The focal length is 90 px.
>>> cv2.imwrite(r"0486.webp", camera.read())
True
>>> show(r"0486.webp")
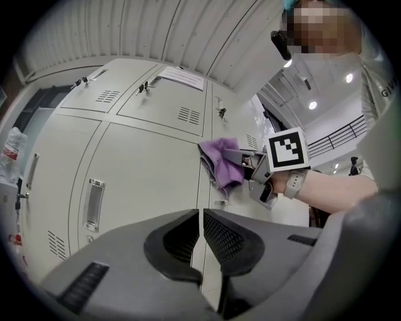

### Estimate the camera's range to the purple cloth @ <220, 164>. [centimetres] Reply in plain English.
It's 24.2 centimeters away.

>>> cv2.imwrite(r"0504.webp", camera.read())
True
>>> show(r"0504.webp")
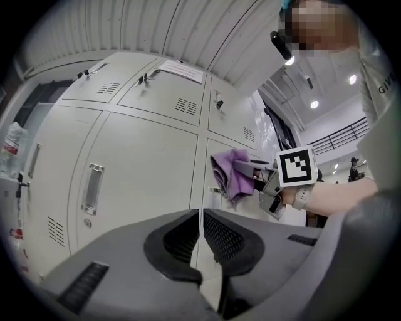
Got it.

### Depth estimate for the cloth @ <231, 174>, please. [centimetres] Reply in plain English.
Roughly 24.6 centimeters.

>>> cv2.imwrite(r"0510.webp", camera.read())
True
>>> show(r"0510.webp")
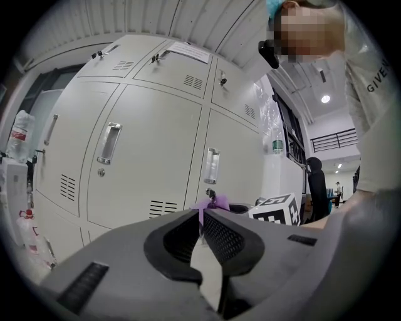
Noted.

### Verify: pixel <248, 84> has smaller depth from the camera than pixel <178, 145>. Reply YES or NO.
NO

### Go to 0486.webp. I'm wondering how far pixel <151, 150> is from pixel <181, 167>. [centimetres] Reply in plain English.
Estimated: 8.3 centimeters.

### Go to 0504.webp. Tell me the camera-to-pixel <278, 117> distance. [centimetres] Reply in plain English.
344.8 centimeters or so.

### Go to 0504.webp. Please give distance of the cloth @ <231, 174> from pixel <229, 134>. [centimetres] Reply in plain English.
Looks like 16.6 centimeters.

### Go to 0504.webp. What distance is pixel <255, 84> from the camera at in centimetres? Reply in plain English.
The camera is 104.5 centimeters from pixel <255, 84>.

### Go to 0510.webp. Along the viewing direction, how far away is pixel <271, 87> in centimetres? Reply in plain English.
255.0 centimeters.

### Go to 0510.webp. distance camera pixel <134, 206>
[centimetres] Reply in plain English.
Roughly 18.9 centimeters from the viewpoint.

